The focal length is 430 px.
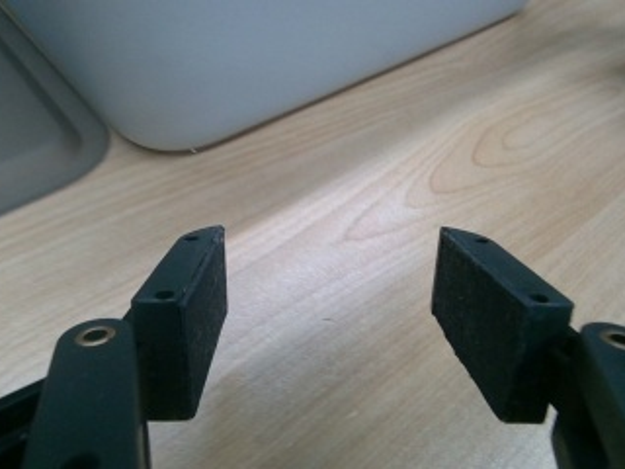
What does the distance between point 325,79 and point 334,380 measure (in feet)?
0.43

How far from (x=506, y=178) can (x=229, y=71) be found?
122 mm

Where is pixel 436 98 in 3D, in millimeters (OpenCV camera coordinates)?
(62, -69, 217)

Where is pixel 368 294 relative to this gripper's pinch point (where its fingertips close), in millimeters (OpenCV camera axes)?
(14, 12, 25)

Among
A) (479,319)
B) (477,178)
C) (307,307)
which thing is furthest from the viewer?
(477,178)

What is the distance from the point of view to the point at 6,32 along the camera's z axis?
202mm

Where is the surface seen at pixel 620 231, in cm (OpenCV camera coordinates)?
(12.1, -0.1, 17.2)

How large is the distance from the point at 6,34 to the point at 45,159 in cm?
9.9

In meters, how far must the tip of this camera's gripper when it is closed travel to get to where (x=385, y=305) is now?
0.03

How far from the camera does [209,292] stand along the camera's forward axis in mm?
85

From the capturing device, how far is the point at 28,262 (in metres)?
0.13

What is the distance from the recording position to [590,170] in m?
0.20

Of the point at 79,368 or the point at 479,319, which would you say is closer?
the point at 79,368

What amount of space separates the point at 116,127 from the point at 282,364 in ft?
0.37

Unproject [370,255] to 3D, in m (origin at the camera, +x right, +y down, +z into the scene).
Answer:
(0.020, 0.007, 0.149)

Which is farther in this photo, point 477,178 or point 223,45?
point 477,178

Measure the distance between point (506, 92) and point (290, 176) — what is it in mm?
137

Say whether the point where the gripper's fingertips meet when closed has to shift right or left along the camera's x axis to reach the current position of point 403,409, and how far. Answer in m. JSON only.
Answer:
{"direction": "right", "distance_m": 0.021}

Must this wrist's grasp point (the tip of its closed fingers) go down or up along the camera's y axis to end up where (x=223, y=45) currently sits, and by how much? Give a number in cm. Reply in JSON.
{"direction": "up", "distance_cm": 7.1}

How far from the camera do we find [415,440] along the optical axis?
0.11 m

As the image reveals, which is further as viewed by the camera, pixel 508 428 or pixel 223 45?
pixel 223 45

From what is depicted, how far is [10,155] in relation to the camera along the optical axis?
0.15m

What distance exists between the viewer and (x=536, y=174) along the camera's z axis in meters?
0.19

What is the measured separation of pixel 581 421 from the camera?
64 millimetres

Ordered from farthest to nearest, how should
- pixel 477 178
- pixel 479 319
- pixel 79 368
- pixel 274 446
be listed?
pixel 477 178 > pixel 274 446 > pixel 479 319 > pixel 79 368

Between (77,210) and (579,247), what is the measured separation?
0.18m

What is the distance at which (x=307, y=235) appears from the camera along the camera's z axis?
151 mm
